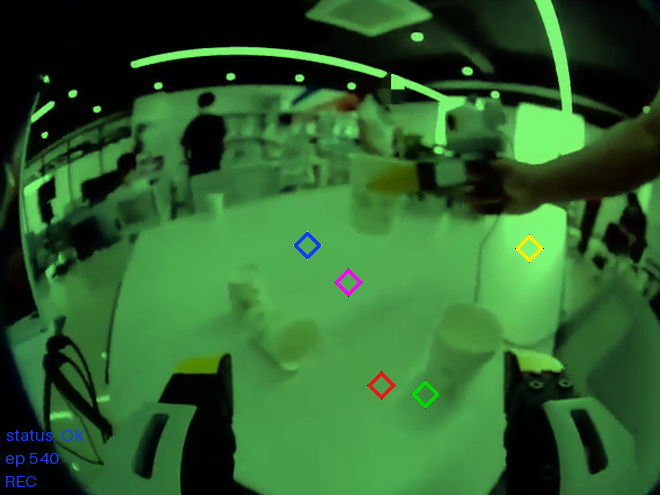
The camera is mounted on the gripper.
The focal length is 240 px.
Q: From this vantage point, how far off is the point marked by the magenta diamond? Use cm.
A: 45.3 centimeters
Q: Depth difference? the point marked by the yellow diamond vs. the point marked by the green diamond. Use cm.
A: 34.9 centimeters
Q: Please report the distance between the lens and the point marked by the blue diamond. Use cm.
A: 60.8 centimeters
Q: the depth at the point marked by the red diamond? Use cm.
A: 24.3 centimeters
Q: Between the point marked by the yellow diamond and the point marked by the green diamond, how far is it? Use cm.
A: 66.0 centimeters
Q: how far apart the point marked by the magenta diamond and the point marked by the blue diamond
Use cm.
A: 19.4 centimeters
